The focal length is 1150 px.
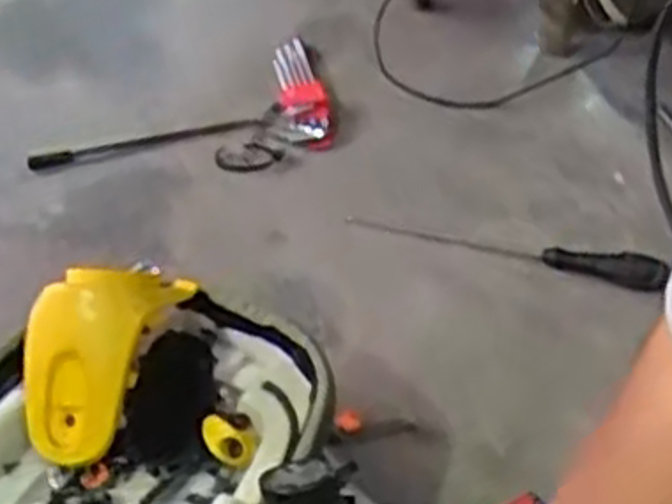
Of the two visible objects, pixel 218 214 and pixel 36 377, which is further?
pixel 218 214

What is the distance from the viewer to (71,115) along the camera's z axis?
1.397 meters

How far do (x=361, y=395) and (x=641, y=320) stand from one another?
0.835 feet

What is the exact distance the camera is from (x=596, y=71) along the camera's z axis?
4.254ft

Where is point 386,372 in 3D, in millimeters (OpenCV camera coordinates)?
(44, 106, 1010)

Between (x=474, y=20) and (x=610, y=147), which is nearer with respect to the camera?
(x=610, y=147)

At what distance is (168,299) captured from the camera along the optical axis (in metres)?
0.909

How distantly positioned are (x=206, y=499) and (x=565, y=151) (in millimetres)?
569

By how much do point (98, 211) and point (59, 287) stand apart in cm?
34.2

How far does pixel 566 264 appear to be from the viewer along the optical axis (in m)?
1.078

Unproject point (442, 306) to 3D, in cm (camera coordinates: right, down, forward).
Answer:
(9.9, 5.1, 106.7)

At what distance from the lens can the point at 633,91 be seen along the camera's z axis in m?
1.272

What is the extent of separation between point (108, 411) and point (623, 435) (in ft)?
1.928

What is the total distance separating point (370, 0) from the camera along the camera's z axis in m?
1.260

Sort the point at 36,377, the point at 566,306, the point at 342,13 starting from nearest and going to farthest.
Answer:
the point at 36,377
the point at 566,306
the point at 342,13

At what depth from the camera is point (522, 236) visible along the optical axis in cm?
112.2

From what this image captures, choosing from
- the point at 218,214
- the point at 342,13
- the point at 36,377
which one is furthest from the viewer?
the point at 342,13

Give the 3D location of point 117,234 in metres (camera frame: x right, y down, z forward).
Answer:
(-0.234, -0.019, 1.223)

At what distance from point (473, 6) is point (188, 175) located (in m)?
0.427

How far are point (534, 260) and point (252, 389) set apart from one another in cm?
33.6

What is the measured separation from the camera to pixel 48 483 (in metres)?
0.850

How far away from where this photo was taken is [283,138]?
123.6 cm
